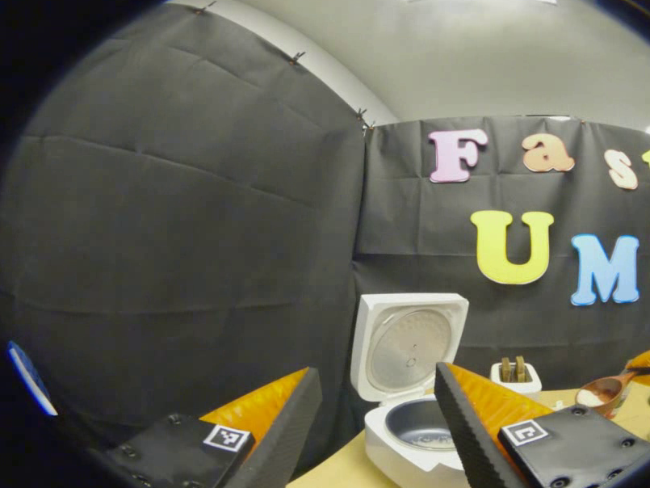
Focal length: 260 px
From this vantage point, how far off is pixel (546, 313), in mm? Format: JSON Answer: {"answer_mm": 671}
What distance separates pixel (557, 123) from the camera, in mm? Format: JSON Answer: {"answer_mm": 750}
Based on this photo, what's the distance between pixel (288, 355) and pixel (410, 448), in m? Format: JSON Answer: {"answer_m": 0.639}
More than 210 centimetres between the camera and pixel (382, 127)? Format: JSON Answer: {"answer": false}
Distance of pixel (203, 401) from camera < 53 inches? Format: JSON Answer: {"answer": true}
